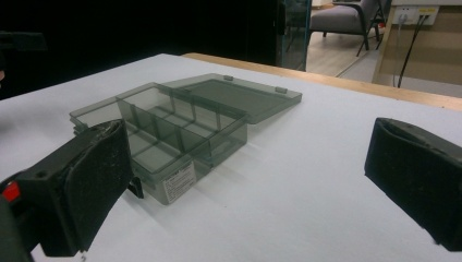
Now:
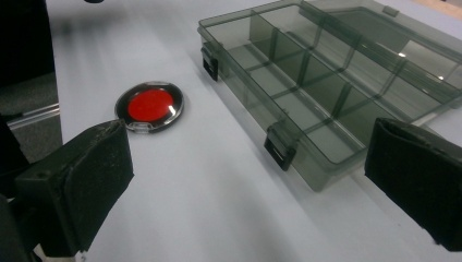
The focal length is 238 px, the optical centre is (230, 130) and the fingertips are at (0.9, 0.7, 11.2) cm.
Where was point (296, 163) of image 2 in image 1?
[152, 190]
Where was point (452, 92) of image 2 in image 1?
[241, 113]
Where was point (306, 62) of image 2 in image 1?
[155, 124]
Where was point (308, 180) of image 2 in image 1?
[160, 199]
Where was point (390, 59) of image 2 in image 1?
[212, 104]
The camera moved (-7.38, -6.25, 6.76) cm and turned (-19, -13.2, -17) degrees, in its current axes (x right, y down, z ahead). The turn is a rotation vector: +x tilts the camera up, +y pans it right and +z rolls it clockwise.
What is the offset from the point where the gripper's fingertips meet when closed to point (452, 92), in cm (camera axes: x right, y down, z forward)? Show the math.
Match in image 1: (241, 113)
Lens distortion: small
With the camera's turn undone = (241, 113) rotated by (19, 13.2, 17) degrees = (318, 40)
Shift in x = 318 - 452 = -134 px
Pixels from centre = 318 - 230 = 88 px
Depth = (focal length * move right - pixels from centre * move ahead) / shift = (238 * (-7.38) - 88 * 6.76) / (-134) = (-1756.44 - 594.88) / (-134) = -2351.32 / (-134) = 17.5 cm
Right of the camera: about 16.5 cm
Down from the camera: about -2.9 cm
Offset = (right, down, depth) - fingertips = (16.5, -2.9, 17.5) - (0.9, 0.7, 11.2) = (15.6, -3.6, 6.3) cm
If I closed now, would that point be between the fingertips? no
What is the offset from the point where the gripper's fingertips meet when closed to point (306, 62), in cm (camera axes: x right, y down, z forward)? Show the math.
Match in image 1: (155, 124)
Lens distortion: small
With the camera's turn undone = (155, 124) rotated by (19, 13.2, 17) degrees = (226, 29)
Shift in x = 226 - 306 = -80 px
Pixels from centre = 226 - 230 = -4 px
Depth = (focal length * move right - pixels from centre * move ahead) / shift = (238 * (-7.38) - (-4) * 6.76) / (-80) = (-1756.44 - (-27.04)) / (-80) = -1729.4 / (-80) = 21.6 cm
Right of the camera = (x - centre x) * depth / focal length = (306 - 230) * 21.6 / 238 = 6.9 cm
Down from the camera = (y - centre y) * depth / focal length = (62 - 130) * 21.6 / 238 = -6.2 cm
Offset = (right, down, depth) - fingertips = (6.9, -6.2, 21.6) - (0.9, 0.7, 11.2) = (6.0, -6.9, 10.4) cm
If I closed now, would that point be between the fingertips? no
